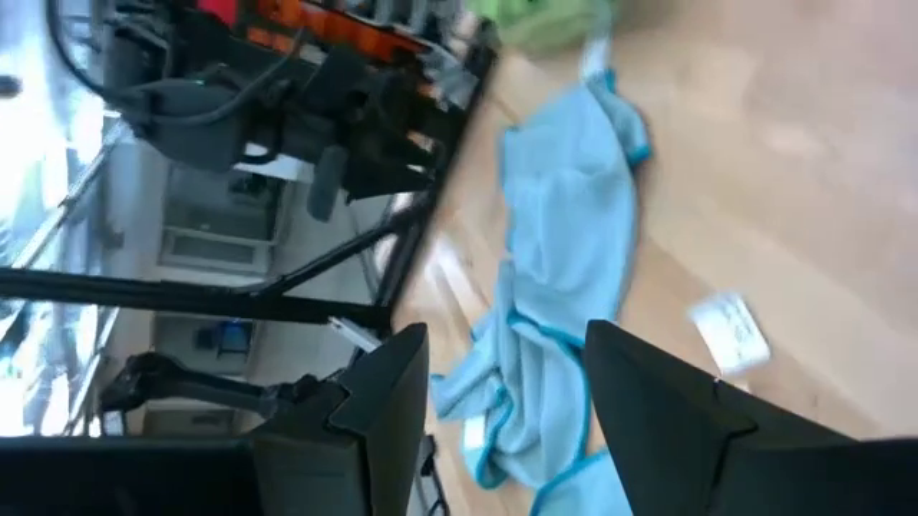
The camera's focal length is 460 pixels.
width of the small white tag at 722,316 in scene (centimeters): 3.2
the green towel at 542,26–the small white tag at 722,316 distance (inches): 12.6
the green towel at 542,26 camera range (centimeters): 45.3
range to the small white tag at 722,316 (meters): 0.300
